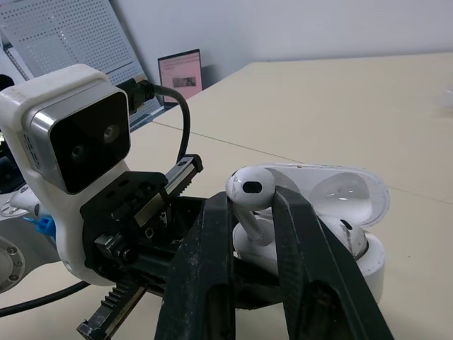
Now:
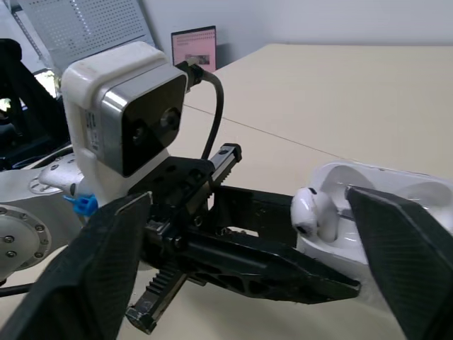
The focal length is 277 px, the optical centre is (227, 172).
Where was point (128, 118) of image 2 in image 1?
[59, 137]
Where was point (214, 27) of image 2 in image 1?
[198, 51]
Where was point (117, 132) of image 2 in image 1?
[46, 152]
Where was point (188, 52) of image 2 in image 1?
[175, 75]
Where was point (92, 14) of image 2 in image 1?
[81, 46]
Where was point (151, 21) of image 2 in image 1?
[138, 49]
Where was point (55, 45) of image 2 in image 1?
hidden
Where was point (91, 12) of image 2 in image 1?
[80, 44]
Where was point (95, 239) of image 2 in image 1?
on the gripper
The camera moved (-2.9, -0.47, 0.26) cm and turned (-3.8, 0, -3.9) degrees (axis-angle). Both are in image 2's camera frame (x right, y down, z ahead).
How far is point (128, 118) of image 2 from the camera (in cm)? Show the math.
Match in image 1: (59, 137)
Lens distortion: small
Without the rotation = (59, 137) rotated by (3.8, 0, 3.9) degrees = (60, 107)
Parallax in x = 60 − 128 = -68 px
Pixels from centre = 60 − 227 = -167 px
Depth = (focal length × move right − pixels from centre × move ahead) ÷ parallax = (277 × (-2.9) − (-167) × 0.26) ÷ (-68) = (-803.3 − (-43.42)) ÷ (-68) = -759.88 ÷ (-68) = 11.2 cm
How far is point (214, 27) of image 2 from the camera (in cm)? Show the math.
Match in image 1: (198, 51)
Lens distortion: small
Without the rotation = (198, 51) rotated by (3.8, 0, 3.9) degrees = (206, 27)
Parallax in x = 206 − 214 = -8 px, too small to triangulate
Depth ≈ 92.5 cm
